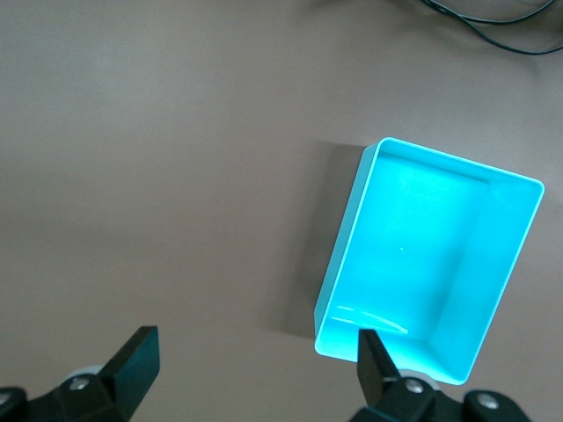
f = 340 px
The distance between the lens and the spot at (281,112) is 530 mm.
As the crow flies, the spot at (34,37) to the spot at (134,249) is 349 mm.
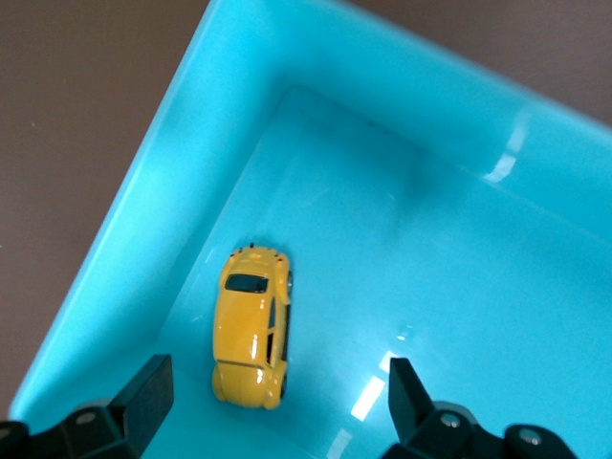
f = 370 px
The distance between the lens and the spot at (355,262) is 246 mm.
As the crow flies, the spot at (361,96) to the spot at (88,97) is 206 mm.
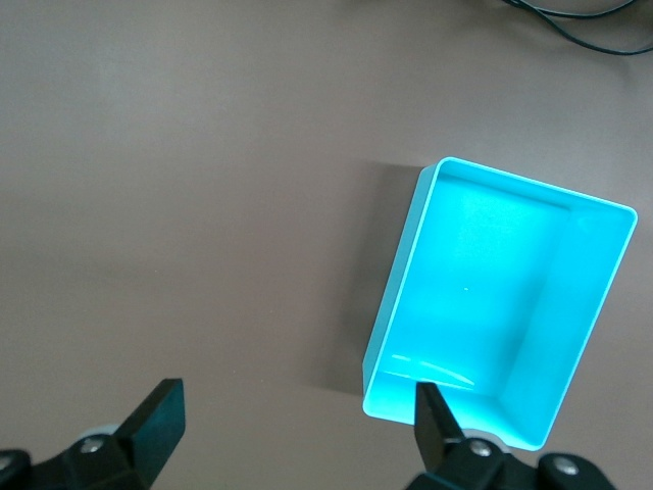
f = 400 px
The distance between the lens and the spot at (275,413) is 588 mm.
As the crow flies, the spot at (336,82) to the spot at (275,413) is 476 mm.
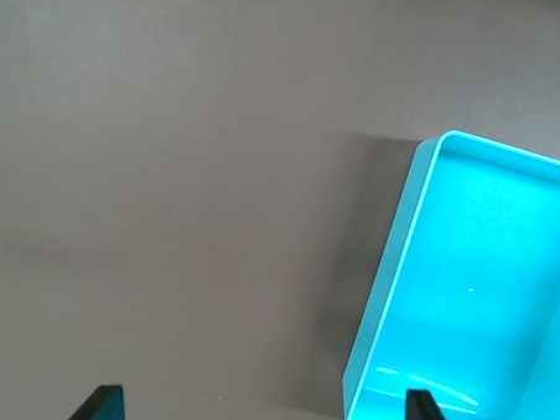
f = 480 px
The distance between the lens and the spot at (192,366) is 564 mm.
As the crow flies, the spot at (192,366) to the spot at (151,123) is 282 mm.
